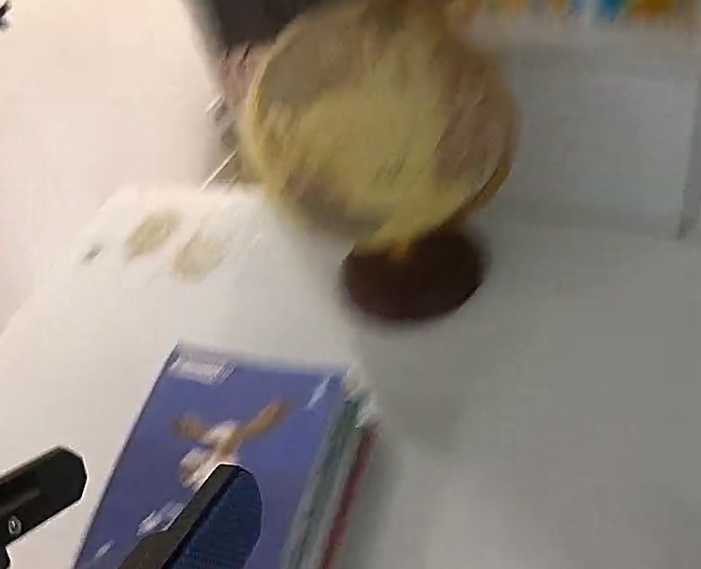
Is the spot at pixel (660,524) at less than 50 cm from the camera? yes
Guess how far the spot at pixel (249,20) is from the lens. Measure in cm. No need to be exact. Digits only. 54
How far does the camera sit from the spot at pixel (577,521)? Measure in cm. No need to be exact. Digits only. 34
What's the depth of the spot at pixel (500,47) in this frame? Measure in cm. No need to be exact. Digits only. 45
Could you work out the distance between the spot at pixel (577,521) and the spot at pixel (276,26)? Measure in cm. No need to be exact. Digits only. 51
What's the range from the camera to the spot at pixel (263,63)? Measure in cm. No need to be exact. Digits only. 39
